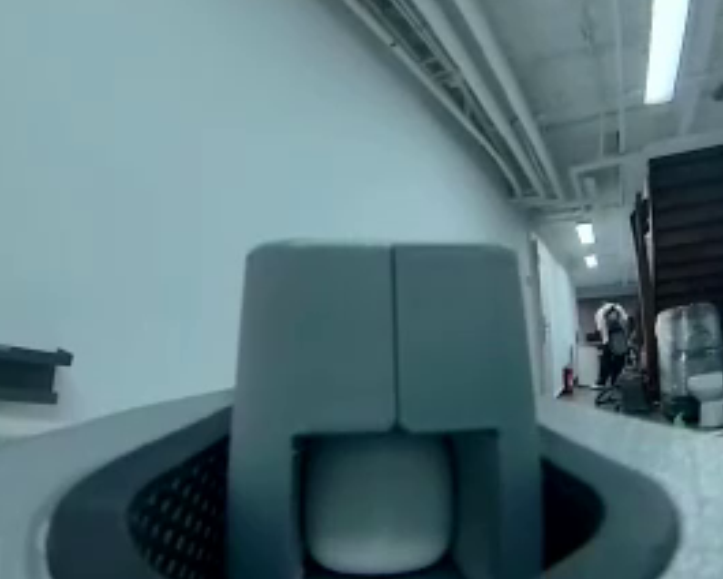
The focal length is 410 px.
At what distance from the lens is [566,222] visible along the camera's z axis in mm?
4278

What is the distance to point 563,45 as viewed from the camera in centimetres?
206.4

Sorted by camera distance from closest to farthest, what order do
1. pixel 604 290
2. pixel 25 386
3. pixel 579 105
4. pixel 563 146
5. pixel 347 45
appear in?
pixel 25 386, pixel 347 45, pixel 579 105, pixel 563 146, pixel 604 290

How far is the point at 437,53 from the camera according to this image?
6.222 feet

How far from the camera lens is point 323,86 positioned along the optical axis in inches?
54.26

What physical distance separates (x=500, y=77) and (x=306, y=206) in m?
1.379

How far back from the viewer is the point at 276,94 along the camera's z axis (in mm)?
1178

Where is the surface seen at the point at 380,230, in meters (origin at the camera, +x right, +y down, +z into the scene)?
(0.078, -0.237, 1.674)

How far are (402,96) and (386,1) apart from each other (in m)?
0.502

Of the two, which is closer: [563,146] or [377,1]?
[377,1]

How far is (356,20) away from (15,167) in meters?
1.543

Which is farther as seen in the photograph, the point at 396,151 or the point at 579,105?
the point at 579,105

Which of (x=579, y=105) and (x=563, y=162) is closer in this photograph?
(x=579, y=105)

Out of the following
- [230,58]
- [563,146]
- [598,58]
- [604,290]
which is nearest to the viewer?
[230,58]

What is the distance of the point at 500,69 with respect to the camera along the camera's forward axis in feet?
6.098

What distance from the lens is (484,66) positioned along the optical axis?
6.547 feet

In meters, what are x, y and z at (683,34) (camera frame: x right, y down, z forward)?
(1.586, -1.136, 1.421)

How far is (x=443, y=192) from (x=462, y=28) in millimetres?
927

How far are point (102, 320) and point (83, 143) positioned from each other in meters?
0.359

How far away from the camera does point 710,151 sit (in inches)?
115.18

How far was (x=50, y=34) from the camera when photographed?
60.5 centimetres

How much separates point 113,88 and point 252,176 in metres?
0.443

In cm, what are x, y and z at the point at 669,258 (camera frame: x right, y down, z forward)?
(328.6, -18.1, 384.2)
